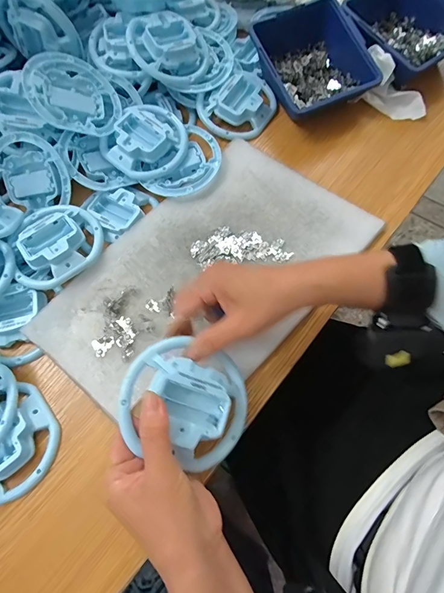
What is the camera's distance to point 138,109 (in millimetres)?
434

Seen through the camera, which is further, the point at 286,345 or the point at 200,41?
the point at 200,41

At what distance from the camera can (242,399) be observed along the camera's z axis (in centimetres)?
30.5

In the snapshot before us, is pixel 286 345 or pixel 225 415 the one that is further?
pixel 286 345

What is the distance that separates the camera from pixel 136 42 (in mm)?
436

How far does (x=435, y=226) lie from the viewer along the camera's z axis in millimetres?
1171

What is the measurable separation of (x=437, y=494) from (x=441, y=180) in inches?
48.02

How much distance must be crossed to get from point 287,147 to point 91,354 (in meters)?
0.346

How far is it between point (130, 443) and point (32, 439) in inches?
5.04

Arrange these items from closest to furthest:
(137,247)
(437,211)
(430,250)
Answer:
1. (430,250)
2. (137,247)
3. (437,211)

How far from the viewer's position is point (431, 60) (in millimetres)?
436

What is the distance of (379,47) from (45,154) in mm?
414

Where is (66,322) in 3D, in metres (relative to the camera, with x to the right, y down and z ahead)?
(-0.161, 0.027, 0.370)

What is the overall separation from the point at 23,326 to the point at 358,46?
0.501 m

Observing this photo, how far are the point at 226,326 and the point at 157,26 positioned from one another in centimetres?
38.6

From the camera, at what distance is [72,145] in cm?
42.5

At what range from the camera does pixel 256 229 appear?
1.310ft

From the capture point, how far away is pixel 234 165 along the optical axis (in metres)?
0.434

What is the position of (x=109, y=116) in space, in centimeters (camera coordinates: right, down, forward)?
(-13.7, -22.0, 43.7)

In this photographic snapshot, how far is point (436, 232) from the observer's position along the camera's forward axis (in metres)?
1.170

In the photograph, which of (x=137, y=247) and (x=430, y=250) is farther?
(x=137, y=247)

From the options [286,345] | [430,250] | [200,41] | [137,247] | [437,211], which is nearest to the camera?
[430,250]

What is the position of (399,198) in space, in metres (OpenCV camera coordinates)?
(0.203, -0.112, 0.409)
